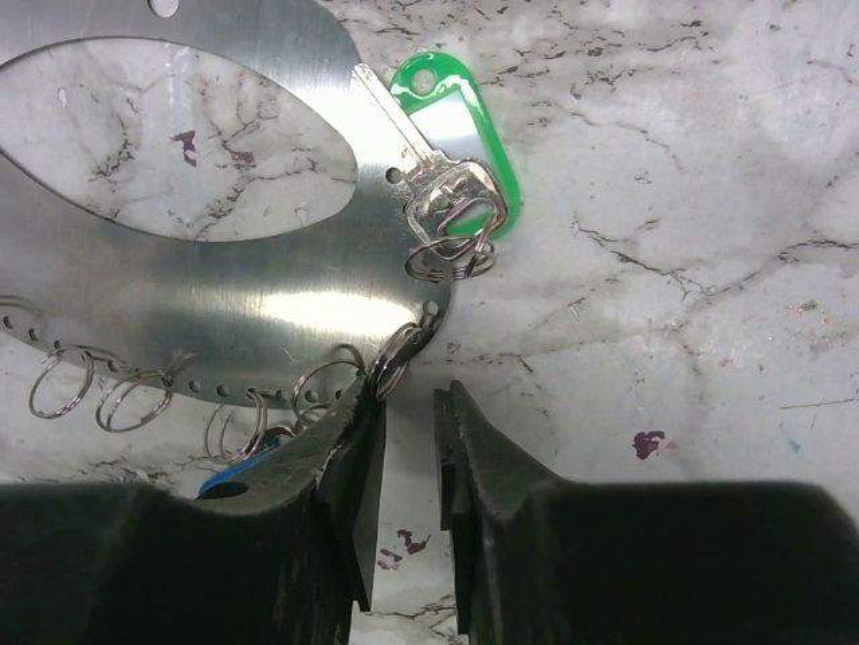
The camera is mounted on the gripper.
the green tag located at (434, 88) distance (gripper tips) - 0.08 meters.
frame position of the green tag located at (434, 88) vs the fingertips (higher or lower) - Higher.
